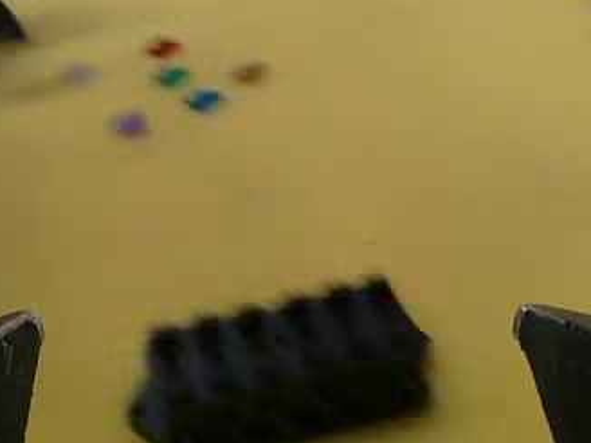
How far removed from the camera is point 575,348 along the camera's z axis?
92mm

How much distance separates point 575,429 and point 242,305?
0.22 meters

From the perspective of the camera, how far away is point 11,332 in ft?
0.28

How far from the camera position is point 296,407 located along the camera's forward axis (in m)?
0.24

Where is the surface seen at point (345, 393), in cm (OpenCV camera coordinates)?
(1.7, 5.9, 24.4)

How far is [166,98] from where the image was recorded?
43.3 cm

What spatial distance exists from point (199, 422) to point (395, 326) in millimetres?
76

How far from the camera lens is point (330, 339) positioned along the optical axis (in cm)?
24.5

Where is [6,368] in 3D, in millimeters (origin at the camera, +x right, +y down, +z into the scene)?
(-36, 18, 84)

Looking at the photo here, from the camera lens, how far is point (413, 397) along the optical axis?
0.25m

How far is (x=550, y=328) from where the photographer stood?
0.323ft

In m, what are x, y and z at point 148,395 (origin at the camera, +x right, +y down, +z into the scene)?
(-0.050, 0.060, 0.236)

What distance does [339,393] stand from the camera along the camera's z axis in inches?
9.59

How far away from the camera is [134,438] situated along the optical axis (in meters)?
0.25
